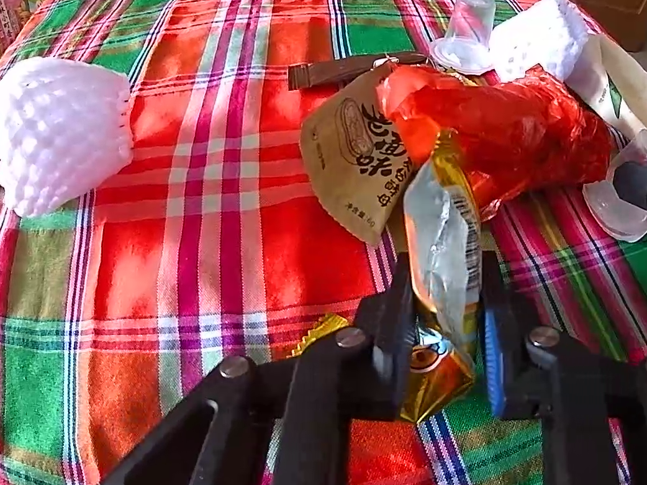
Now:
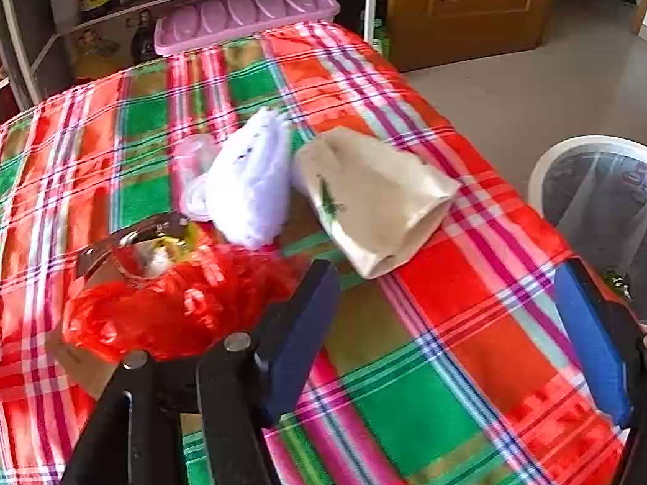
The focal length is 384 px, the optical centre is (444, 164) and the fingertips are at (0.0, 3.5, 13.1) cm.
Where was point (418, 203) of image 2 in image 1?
out of view
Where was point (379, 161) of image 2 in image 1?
[630, 70]
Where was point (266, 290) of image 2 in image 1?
[595, 129]
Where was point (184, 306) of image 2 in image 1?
[547, 114]
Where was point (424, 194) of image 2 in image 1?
out of view
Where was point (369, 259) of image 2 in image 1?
out of view
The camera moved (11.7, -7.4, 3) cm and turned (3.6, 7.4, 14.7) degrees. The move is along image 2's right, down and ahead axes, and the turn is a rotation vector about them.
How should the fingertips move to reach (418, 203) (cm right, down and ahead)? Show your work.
Match in image 1: out of view, so can't triangulate
Depth ≈ 21.8 cm
Right of the camera = (x − centre x) × depth / focal length = (418 − 444) × 21.8 / 384 = -1.5 cm
Down from the camera = (y − centre y) × depth / focal length = (203 − 164) × 21.8 / 384 = 2.2 cm
Offset = (right, down, depth) − fingertips = (-1.5, 2.2, 21.8) − (0.0, 3.5, 13.1) = (-1.5, -1.3, 8.7) cm
Would closing now pinch that exact spot? no
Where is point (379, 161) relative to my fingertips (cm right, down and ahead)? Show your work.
Match in image 1: (630, 70)
Lens distortion: too large to triangulate
Depth ≈ 22.7 cm
Right of the camera = (x − centre x) × depth / focal length = (379 − 444) × 22.7 / 384 = -3.8 cm
Down from the camera = (y − centre y) × depth / focal length = (161 − 164) × 22.7 / 384 = -0.2 cm
Offset = (right, down, depth) − fingertips = (-3.8, -0.2, 22.7) − (0.0, 3.5, 13.1) = (-3.8, -3.7, 9.6) cm
Would closing now pinch that exact spot? no
